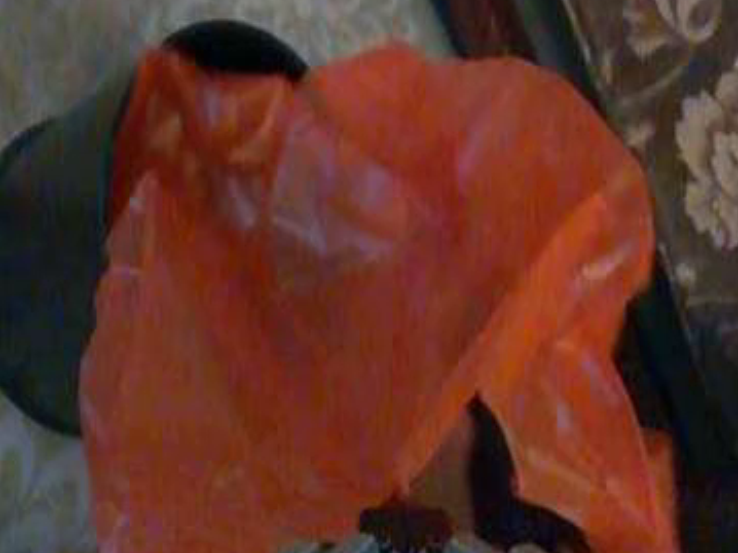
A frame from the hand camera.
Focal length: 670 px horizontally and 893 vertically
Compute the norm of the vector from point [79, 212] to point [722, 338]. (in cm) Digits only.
86.2
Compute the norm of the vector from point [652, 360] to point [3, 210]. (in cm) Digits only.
101.8
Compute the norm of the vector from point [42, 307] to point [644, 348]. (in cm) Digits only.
97.3
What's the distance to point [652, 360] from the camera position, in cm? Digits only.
116.2
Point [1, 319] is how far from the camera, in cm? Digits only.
54.2
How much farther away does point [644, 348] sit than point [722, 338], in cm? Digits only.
20.5
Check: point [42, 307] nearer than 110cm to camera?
Yes.
